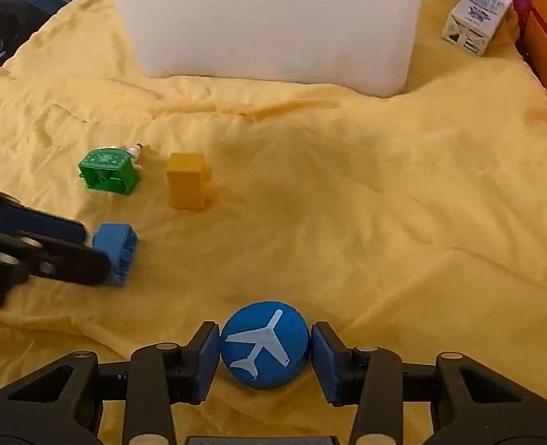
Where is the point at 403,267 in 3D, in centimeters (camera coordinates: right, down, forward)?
(6.4, 2.1, 18.1)

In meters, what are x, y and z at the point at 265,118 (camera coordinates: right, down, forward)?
(-0.005, -0.072, 0.263)

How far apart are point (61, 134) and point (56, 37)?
228 millimetres

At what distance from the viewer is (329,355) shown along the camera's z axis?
105 millimetres

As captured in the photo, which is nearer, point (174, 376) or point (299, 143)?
point (174, 376)

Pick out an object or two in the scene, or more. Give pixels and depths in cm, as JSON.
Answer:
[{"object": "blue ball", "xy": [264, 345], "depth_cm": 14.1}]

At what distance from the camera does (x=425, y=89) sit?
277mm

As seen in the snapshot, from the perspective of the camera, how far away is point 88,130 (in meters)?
0.28

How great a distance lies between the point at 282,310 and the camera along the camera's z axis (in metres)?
0.15

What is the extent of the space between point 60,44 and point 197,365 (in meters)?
0.45

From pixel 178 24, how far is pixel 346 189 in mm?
191

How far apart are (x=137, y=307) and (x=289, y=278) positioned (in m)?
0.08

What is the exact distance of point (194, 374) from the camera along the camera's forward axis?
9.4 centimetres

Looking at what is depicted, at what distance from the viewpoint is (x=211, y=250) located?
0.20m

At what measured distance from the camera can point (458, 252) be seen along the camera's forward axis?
0.584 feet

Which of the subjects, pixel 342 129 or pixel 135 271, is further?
pixel 342 129

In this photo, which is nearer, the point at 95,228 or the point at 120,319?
the point at 120,319

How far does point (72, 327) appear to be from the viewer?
0.562 ft
